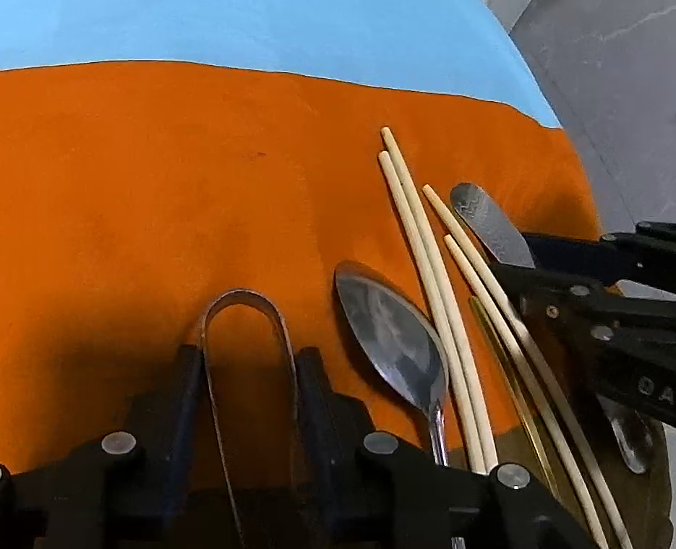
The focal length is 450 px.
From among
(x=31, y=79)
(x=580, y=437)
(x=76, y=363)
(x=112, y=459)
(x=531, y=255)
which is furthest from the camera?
(x=531, y=255)

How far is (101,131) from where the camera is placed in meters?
0.128

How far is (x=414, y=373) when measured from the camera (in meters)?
0.134

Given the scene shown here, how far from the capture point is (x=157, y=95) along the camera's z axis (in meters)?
0.143

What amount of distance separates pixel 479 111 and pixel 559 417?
0.511ft

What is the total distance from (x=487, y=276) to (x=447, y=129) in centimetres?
7.6

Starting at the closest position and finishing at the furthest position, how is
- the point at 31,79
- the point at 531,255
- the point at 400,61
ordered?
the point at 31,79, the point at 531,255, the point at 400,61

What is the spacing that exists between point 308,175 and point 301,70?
0.056 metres

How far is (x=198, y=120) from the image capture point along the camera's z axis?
0.146 m

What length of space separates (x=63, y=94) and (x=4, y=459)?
0.123 meters

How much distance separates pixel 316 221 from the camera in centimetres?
15.1

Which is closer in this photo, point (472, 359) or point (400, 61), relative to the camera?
point (472, 359)

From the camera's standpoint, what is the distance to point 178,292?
122 millimetres

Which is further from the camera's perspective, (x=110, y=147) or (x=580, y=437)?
(x=580, y=437)

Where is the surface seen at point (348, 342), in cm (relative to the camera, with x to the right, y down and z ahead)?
(0.4, 2.1, 13.8)

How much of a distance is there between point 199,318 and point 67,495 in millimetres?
68

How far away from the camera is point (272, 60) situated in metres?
0.173

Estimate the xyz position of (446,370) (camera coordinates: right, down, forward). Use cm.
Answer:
(3.7, 3.1, 14.3)

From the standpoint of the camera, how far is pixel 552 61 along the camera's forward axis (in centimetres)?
69.0

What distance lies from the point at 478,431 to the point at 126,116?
0.527 feet

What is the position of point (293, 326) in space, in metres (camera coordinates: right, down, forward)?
(-0.013, 0.016, 0.132)

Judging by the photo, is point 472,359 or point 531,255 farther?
point 531,255

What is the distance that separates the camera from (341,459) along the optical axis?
82 millimetres
